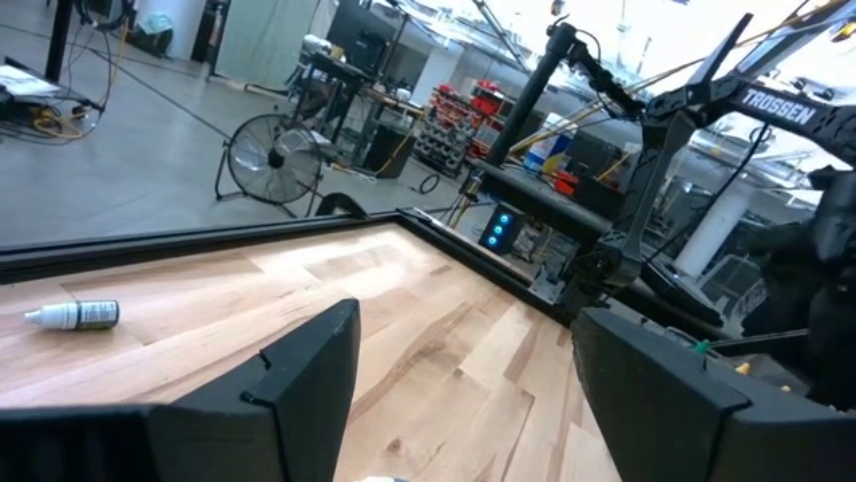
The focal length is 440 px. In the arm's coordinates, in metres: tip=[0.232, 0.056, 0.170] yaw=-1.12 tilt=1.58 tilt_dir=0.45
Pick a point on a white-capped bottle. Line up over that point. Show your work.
White-capped bottle: pixel (74, 315)
Where the gripper would land: below the image
Offset right in the image ≈ -0.197 m
Offset up in the image ≈ 0.163 m
Image right, in the arm's axes = (cos(yaw), sin(yaw)) = (cos(-1.12), sin(-1.12)) = (0.436, -0.900)
Image up, in the arm's axes = (-sin(yaw), cos(yaw)) = (0.900, 0.436)
Move = offset right × image right + offset up × image up = -0.197 × (0.436, -0.900) + 0.163 × (0.900, 0.436) = (0.061, 0.248) m
Goal = tip + move = (0.232, 0.056) + (0.061, 0.248) = (0.293, 0.304) m
Distance to move = √(0.061² + 0.248²) = 0.255 m
Lined up to begin with (within 0.02 m)? 0.255 ≥ 0.02, so no
